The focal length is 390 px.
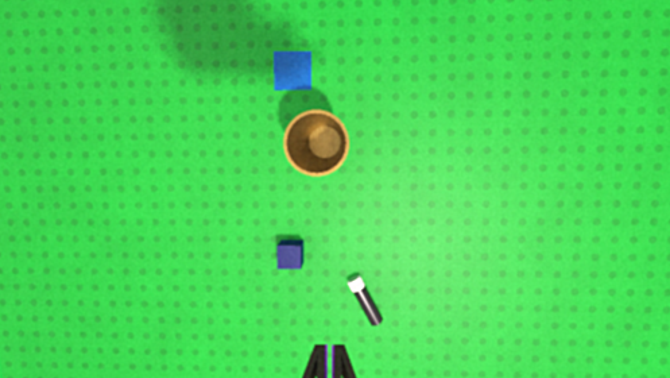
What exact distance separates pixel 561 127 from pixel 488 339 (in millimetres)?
287

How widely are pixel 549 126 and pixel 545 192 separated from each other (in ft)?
0.271

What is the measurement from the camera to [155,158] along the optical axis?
513mm

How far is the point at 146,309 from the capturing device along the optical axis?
0.542m

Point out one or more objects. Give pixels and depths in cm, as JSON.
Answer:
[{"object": "battery", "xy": [366, 300], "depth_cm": 50.5}, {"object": "tile", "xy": [291, 70], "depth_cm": 48.7}, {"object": "cup", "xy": [316, 142], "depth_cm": 49.5}, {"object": "cube", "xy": [290, 254], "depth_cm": 49.0}]

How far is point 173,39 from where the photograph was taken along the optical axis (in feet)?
1.613

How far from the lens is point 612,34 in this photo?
46.4 centimetres

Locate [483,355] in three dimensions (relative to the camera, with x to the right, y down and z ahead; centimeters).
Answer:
(19.5, 21.9, 52.5)

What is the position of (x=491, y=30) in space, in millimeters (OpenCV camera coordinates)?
(190, -194, 471)

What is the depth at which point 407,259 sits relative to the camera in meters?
0.514

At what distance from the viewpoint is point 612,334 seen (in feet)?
1.681

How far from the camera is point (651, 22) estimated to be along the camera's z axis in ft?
1.510

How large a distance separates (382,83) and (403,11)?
90 mm

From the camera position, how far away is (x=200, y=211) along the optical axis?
519 mm
